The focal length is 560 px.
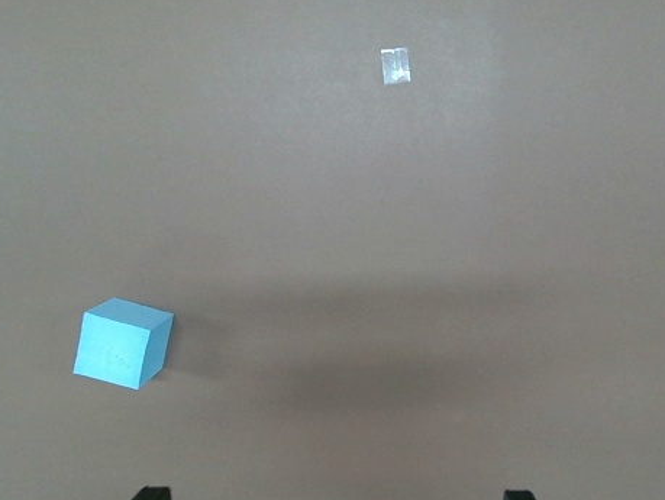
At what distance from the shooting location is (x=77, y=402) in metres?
0.595

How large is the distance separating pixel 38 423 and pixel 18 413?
23 millimetres

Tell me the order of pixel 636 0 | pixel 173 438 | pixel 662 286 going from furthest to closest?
pixel 173 438 > pixel 662 286 > pixel 636 0

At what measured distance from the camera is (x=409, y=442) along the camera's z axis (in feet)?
1.873

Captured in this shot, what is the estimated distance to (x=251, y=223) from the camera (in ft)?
1.808

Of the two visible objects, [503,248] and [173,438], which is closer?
[503,248]

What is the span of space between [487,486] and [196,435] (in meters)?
0.313

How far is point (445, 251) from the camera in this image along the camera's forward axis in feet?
1.767

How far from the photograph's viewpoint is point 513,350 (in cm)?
54.7

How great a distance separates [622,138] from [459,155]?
152 millimetres

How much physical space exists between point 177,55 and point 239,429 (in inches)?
14.56

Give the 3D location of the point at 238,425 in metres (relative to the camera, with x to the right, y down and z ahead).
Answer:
(-0.098, 0.184, 0.584)

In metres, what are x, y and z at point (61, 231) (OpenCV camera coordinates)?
(-0.263, -0.017, 0.568)

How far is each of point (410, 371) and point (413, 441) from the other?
0.077 m

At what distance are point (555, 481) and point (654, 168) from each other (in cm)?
33.4

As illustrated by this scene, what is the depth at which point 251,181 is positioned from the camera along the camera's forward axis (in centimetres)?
54.5

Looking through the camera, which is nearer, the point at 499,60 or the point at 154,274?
the point at 499,60

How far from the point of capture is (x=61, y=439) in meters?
0.603

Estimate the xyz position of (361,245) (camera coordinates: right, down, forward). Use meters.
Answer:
(0.029, -0.004, 0.545)

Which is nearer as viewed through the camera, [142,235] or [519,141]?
[519,141]

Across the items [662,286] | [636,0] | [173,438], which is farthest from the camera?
[173,438]

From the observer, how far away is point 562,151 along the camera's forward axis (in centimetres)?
51.6

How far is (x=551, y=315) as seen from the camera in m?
0.539
